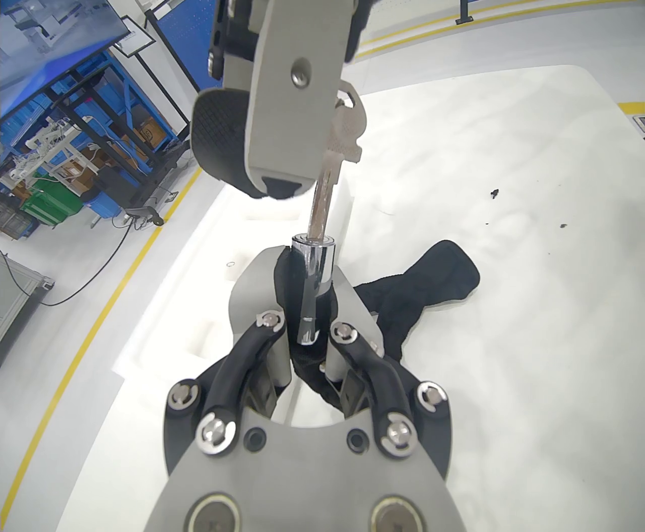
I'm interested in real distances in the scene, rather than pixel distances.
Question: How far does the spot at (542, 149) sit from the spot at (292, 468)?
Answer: 41.7 centimetres

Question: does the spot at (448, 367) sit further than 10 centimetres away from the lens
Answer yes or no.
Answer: yes

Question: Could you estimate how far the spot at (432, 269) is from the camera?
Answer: 23.3 centimetres

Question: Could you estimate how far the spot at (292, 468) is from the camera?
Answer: 5.4 centimetres

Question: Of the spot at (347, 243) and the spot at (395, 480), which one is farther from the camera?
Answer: the spot at (347, 243)

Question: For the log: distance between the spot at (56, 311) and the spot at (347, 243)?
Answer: 263.5 centimetres

